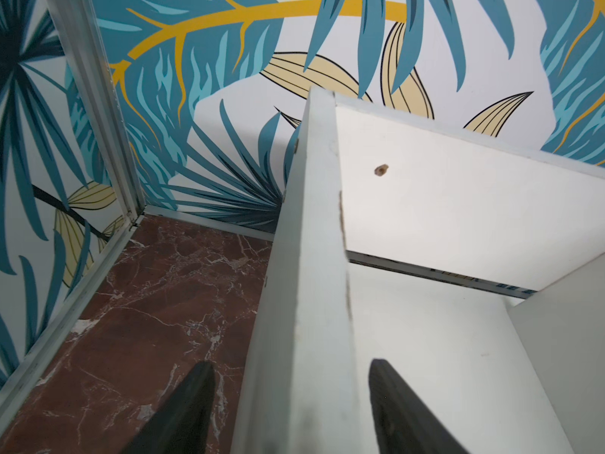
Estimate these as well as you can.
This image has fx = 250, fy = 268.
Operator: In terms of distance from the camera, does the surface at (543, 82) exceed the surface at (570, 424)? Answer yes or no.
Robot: yes
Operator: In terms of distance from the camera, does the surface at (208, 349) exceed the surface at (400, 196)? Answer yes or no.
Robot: yes
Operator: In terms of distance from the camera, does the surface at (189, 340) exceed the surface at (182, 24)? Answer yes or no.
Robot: yes
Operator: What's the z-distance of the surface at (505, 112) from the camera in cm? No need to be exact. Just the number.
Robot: 37
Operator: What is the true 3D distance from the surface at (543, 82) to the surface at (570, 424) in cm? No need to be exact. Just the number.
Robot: 37
